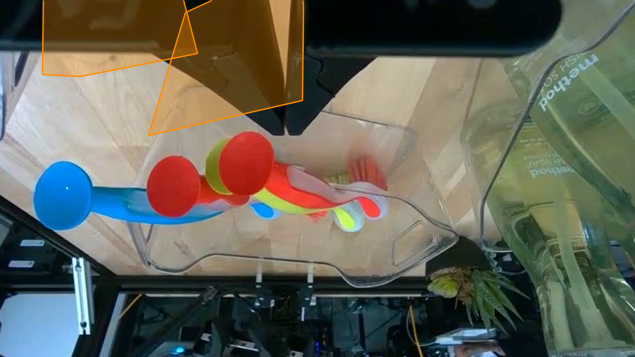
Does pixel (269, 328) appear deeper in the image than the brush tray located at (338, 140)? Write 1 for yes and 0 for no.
1

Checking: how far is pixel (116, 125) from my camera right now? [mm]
299 millimetres.

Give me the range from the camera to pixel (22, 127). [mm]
299 millimetres.

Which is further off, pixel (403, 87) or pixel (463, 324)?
Pixel (463, 324).

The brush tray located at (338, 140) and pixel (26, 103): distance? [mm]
274 millimetres.

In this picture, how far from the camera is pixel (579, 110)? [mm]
167 millimetres.

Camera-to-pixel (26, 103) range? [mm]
274 millimetres.

